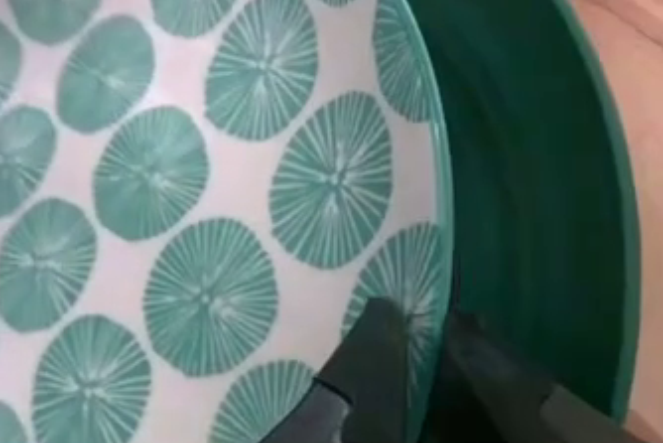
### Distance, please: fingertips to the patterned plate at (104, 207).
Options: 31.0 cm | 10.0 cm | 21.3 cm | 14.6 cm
10.0 cm

